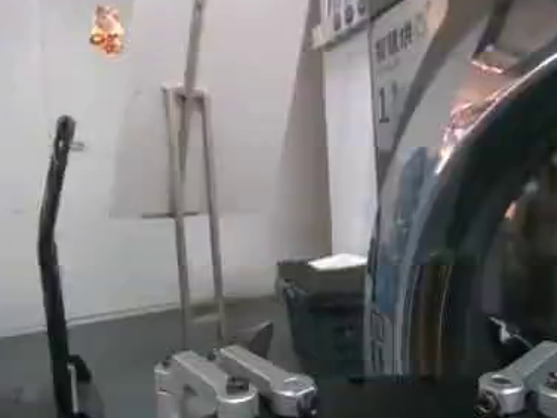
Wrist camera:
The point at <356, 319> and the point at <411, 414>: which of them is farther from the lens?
The point at <356, 319>.
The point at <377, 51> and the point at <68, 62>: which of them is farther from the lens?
The point at <68, 62>.
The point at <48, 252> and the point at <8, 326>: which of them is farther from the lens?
The point at <8, 326>.
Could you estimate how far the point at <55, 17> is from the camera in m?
3.07 meters.
